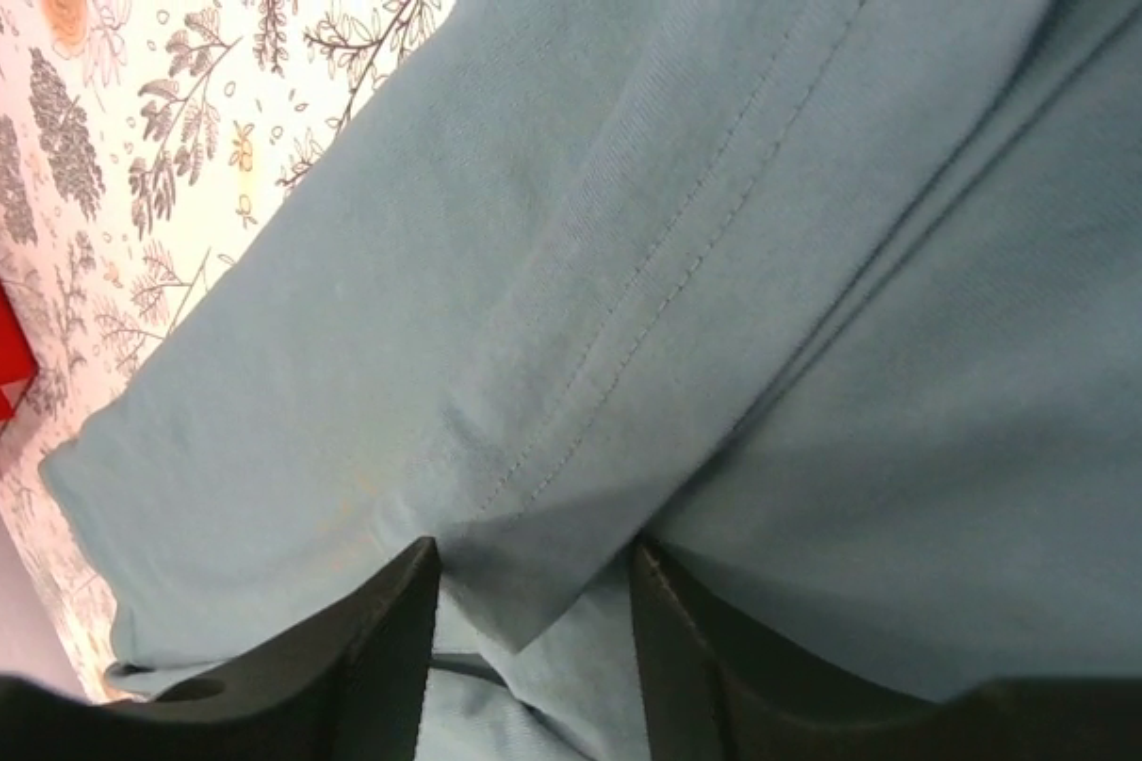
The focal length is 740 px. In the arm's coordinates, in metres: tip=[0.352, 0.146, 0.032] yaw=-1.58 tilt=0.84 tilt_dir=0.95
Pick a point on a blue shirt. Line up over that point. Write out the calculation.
Blue shirt: at (596, 283)
Spot straight below the gripper: (540, 551)
Gap right in the image ≈ 0.010 m
Gap up in the image ≈ 0.055 m
Image right, in the arm's axes = (cos(yaw), sin(yaw)) = (cos(-1.58), sin(-1.58)) = (-0.009, -1.000)
Image up, in the arm's axes = (-sin(yaw), cos(yaw)) = (1.000, -0.009)
Move = gap right × image right + gap up × image up = 0.010 × (-0.009, -1.000) + 0.055 × (1.000, -0.009) = (0.055, -0.010) m
New position = tip + move = (0.352, 0.146) + (0.055, -0.010) = (0.407, 0.136) m
Length of the move = √(0.055² + (-0.010)²) = 0.056 m
Lined up before the move (within 0.02 m)? 0.056 ≥ 0.02, so no
